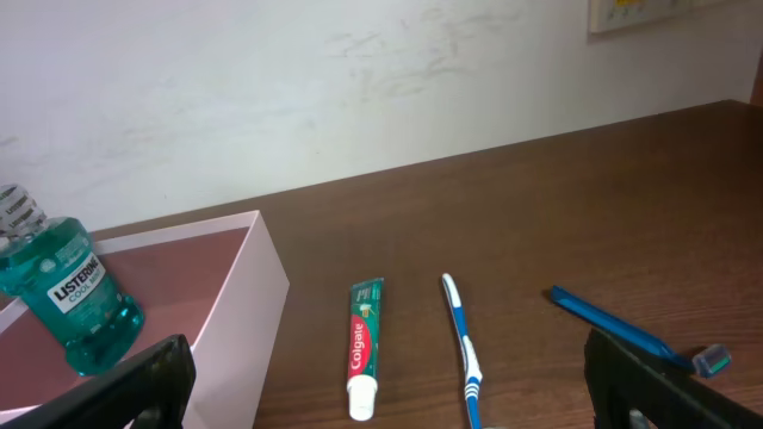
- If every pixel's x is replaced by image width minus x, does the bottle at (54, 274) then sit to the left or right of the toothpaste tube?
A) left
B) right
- B)
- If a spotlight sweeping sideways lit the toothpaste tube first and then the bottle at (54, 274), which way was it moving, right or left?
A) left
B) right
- A)
